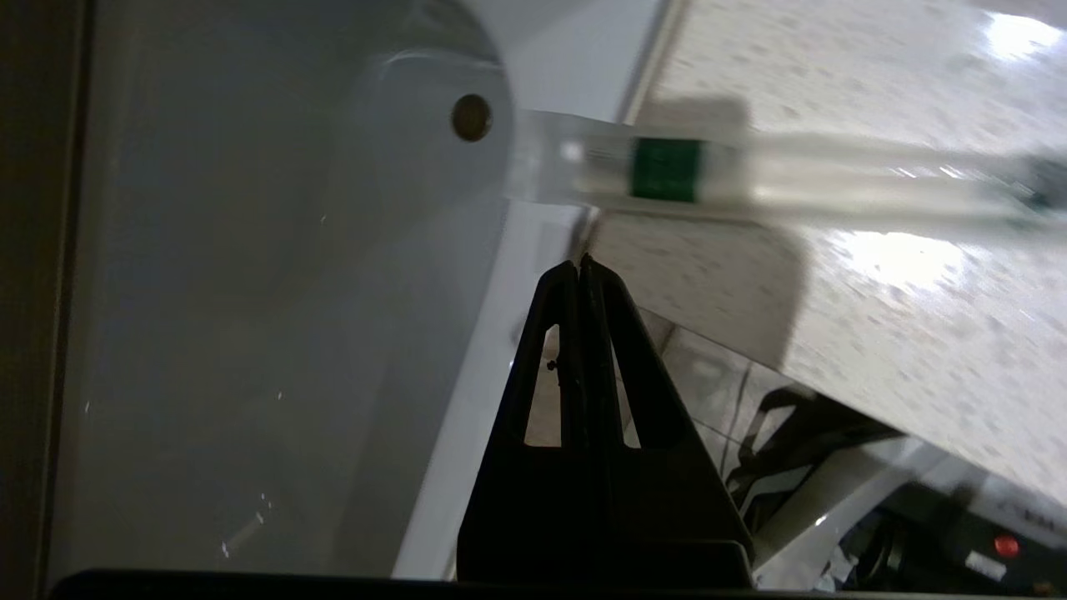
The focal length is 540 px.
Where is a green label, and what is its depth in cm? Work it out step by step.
Location: (664, 172)
Endpoints: (632, 165), (697, 172)
Size in pixels = sqrt((697 - 632)^2 + (172 - 165)^2) = 65 px
Real size ≈ 2.7 cm
Depth = focal length * real size / size in pixels = 540 * 2.7 / 65 = 22.4 cm
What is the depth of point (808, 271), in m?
0.212
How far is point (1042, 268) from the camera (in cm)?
18.2
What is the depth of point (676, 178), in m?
0.226
